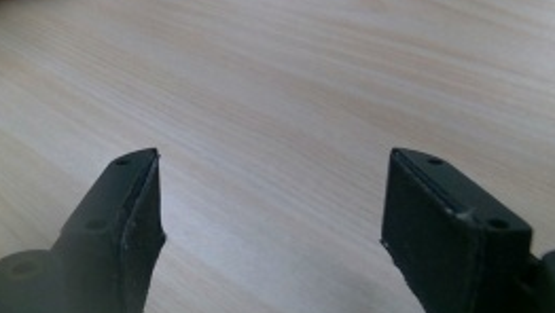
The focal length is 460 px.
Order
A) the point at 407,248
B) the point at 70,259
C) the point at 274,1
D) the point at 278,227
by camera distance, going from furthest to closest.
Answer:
the point at 274,1 → the point at 278,227 → the point at 407,248 → the point at 70,259

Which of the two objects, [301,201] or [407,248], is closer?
[407,248]

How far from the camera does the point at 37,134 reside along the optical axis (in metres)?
0.192

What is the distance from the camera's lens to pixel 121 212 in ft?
0.243

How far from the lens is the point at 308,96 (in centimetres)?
19.3

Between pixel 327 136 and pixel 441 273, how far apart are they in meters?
0.103

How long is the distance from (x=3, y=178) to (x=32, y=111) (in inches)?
1.39

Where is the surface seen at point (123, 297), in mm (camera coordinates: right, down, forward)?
(-24, 22, 70)

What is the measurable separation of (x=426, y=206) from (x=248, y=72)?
0.427 feet

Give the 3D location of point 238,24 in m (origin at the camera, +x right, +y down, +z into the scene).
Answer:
(-0.019, -0.063, 0.218)

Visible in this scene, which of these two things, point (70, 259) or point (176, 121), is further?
point (176, 121)

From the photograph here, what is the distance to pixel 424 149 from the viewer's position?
0.579 feet

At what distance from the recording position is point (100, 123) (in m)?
0.192

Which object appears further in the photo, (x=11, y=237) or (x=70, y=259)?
(x=11, y=237)

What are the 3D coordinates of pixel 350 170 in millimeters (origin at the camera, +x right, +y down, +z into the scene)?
(26, 5, 173)

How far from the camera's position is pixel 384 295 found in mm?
148

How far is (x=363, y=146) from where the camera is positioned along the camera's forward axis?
17.8cm

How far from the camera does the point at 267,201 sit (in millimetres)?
168

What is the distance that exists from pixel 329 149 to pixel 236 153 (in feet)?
0.117

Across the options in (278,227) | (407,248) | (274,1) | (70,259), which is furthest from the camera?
(274,1)

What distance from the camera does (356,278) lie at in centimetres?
15.1

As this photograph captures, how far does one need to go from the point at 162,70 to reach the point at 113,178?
0.131 metres

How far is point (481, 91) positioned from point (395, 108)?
0.034 metres
